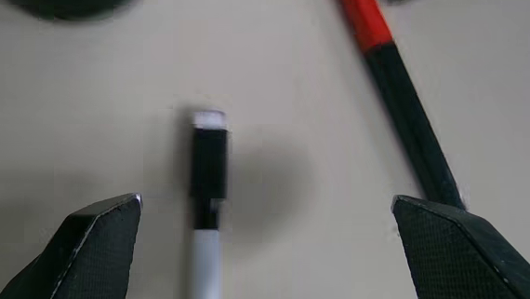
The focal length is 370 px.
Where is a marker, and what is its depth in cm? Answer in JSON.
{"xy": [374, 37], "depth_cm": 13.8}
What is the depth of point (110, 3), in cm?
13.0
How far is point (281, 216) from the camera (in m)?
0.130
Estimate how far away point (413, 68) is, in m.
0.149
